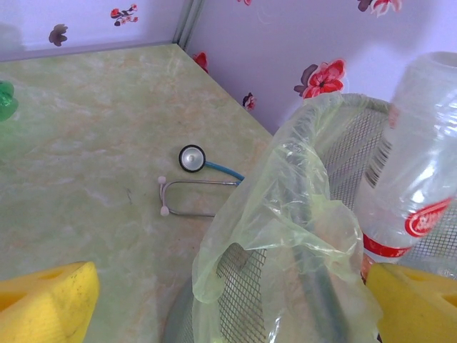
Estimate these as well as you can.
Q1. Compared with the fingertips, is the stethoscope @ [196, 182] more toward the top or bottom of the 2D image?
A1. top

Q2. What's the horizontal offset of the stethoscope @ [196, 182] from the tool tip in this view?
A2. 5.9 cm left

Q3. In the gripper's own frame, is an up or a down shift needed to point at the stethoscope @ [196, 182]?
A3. down

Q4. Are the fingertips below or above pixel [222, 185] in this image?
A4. below

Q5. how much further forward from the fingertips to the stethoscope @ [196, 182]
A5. 31.9 cm

